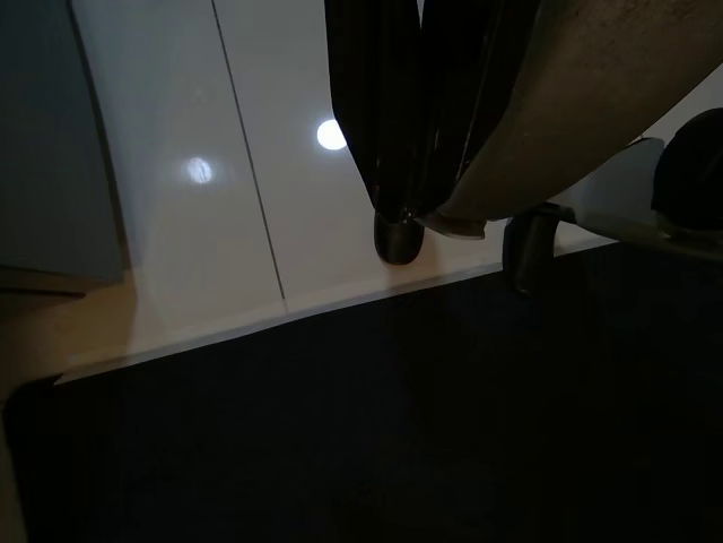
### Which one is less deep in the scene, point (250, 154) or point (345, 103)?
Point (345, 103) sits closer.

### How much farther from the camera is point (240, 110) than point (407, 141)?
Just about 54.3 cm.

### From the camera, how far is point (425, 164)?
Its depth is about 8.2 cm.

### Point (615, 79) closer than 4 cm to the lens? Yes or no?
No.

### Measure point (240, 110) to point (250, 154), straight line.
The distance is about 6.3 cm.

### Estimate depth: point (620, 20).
7.1 cm.

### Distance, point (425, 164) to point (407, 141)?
It's about 0.6 cm.

